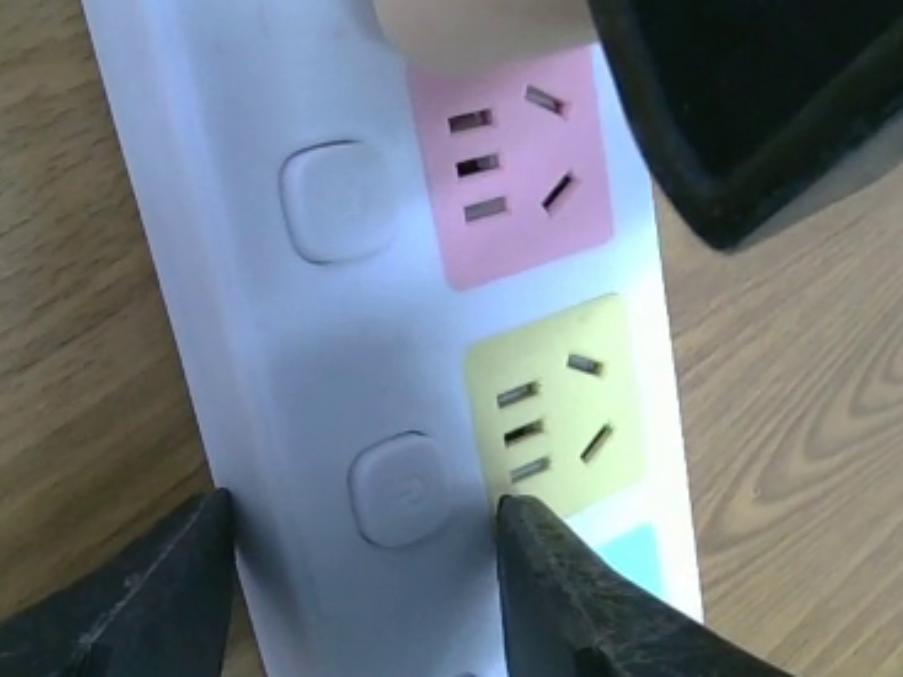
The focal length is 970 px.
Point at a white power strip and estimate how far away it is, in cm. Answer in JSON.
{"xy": [360, 380], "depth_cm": 13.3}
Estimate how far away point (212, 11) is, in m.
0.115
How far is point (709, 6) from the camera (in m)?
0.060
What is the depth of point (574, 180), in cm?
14.4
